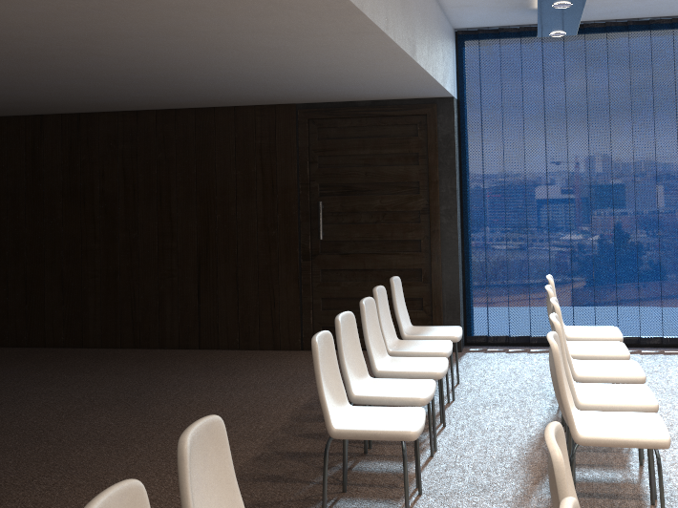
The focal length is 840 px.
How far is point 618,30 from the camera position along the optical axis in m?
7.74

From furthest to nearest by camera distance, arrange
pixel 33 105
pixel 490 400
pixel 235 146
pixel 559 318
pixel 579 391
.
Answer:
pixel 235 146 > pixel 33 105 > pixel 490 400 > pixel 559 318 > pixel 579 391

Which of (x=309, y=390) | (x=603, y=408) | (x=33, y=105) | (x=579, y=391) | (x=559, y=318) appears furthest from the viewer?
(x=33, y=105)

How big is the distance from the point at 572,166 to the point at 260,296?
334cm

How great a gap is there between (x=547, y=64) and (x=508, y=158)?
3.25 feet

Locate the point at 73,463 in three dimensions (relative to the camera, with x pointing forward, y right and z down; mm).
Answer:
(5415, -1615, 1258)

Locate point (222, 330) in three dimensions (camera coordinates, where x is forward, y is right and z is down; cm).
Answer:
(869, -117, 76)

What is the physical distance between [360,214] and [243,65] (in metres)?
3.08

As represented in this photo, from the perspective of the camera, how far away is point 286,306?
851 cm

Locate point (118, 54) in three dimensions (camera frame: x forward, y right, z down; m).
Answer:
(4.91, -1.30, -1.18)

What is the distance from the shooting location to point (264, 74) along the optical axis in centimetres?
599

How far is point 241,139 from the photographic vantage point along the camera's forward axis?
27.8ft

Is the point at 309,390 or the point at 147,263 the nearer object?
the point at 309,390

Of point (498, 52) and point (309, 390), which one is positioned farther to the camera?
point (498, 52)

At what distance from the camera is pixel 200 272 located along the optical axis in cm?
869

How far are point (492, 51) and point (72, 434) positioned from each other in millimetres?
5043

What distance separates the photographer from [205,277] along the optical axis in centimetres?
868

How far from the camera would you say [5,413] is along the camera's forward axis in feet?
21.7

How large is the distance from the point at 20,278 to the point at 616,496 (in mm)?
6782

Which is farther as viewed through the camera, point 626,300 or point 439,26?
point 626,300

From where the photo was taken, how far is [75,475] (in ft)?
17.1

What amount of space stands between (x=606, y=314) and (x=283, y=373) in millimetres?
3115

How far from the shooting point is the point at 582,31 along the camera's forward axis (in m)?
7.84
